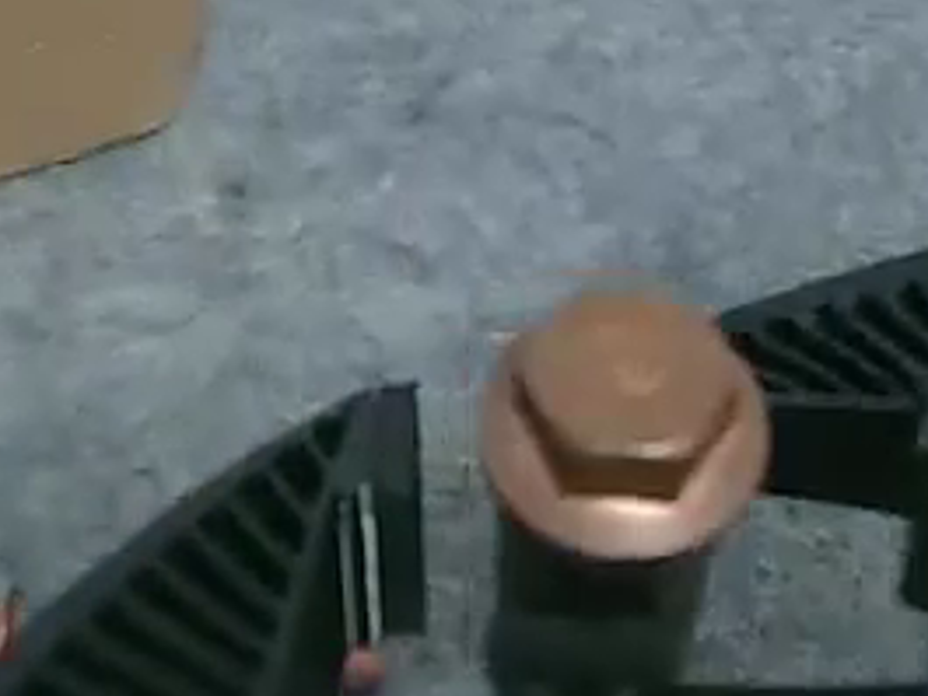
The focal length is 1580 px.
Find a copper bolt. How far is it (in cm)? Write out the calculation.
Location: (621, 407)
Endpoints: (485, 424), (765, 424)
Size in pixels = 765 - 485 = 280 px
True size ≈ 2.1 cm
Depth = focal length · true size / size in pixels = 1580 · 2.1 / 280 = 11.8 cm
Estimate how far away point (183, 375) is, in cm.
32.8
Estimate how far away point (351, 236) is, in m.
0.371
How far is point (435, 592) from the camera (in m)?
0.311
